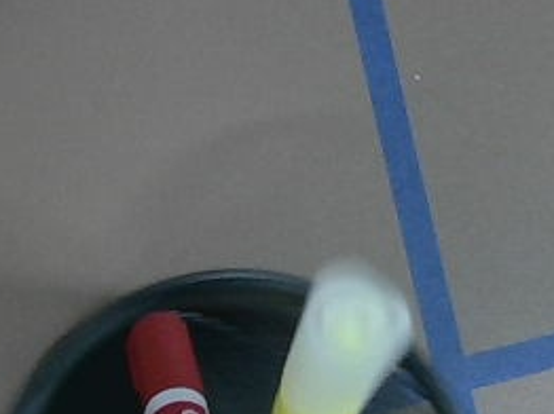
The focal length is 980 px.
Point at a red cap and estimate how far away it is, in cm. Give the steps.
Position in the image: (163, 364)
Edges: (130, 364), (194, 348)
Span in the image = √((194 - 130)² + (364 - 348)²) = 66 px
True span ≈ 1.5 cm
Depth = focal length · true span / span in the image = 980 · 1.5 / 66 = 22.3 cm
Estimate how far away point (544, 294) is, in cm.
28.9
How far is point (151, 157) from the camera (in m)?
0.27
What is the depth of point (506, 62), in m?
0.29
